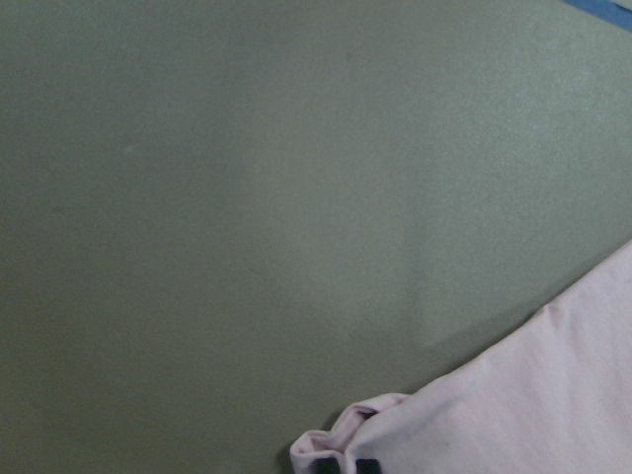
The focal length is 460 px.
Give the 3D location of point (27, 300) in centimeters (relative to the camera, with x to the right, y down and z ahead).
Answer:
(-9.8, 2.1, 15.5)

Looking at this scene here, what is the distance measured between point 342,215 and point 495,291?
0.203ft

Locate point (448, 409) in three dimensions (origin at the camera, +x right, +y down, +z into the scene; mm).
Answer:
(46, 59, 160)

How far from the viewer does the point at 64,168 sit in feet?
0.534

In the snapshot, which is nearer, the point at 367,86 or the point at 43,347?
the point at 43,347

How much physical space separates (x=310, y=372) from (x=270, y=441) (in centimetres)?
2.6

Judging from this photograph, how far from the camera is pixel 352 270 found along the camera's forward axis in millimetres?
164

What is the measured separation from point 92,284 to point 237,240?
0.170 ft

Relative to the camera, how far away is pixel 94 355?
15.5cm

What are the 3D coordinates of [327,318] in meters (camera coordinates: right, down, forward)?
(0.004, 0.028, 0.161)

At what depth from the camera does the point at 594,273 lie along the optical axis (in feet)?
0.566

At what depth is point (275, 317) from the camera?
16.0cm

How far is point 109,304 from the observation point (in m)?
0.158

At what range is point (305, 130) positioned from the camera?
0.562 feet

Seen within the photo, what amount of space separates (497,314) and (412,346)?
0.033 m

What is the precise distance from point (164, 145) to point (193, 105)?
1.9 centimetres

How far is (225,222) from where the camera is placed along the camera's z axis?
164mm

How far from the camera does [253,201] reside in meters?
0.166

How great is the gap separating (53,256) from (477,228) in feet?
0.496

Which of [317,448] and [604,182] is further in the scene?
[604,182]

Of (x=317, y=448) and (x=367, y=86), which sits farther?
(x=367, y=86)
